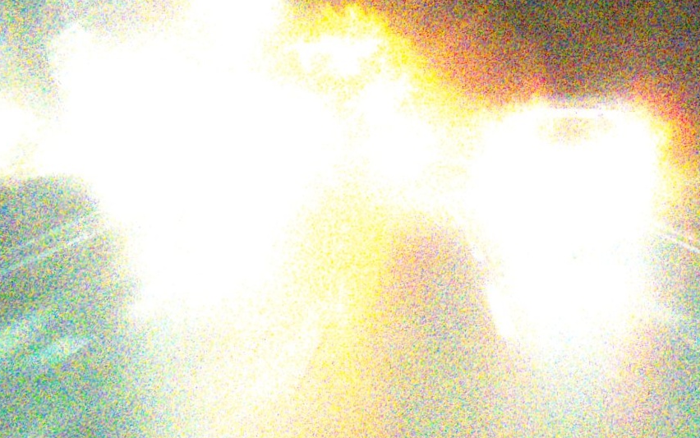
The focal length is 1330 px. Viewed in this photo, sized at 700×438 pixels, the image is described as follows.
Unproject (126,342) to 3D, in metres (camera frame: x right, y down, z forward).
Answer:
(-1.65, 0.86, 10.03)

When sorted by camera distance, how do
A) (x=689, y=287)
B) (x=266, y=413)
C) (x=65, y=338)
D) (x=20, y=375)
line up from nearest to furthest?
(x=266, y=413), (x=20, y=375), (x=65, y=338), (x=689, y=287)

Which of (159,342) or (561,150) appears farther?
(561,150)

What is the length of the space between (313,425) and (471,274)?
29.7ft

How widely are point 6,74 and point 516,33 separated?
39920 millimetres

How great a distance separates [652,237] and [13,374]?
9.49m

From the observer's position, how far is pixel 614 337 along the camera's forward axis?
16.1m

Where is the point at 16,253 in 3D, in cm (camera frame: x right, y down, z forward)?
(-424, 40, 1734)

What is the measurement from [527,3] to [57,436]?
10.2 meters

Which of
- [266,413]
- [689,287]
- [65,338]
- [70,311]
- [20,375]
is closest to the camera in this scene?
[266,413]

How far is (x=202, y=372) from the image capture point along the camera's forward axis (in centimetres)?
870

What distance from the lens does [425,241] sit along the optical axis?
16285mm

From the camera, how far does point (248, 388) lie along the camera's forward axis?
26.5 feet

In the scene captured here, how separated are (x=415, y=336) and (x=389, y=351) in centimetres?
52

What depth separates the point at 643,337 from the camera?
16.1 metres

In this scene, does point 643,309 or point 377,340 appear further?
point 643,309

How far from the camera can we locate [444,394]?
26.0ft

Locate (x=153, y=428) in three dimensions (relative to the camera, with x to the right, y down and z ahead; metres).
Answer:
(-1.02, 1.04, 7.10)

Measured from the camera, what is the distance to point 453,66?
16.0 meters

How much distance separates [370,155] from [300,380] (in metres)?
36.0

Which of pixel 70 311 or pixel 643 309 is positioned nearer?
pixel 70 311

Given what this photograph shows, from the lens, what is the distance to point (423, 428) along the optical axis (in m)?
7.21

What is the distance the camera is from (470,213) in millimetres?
16188
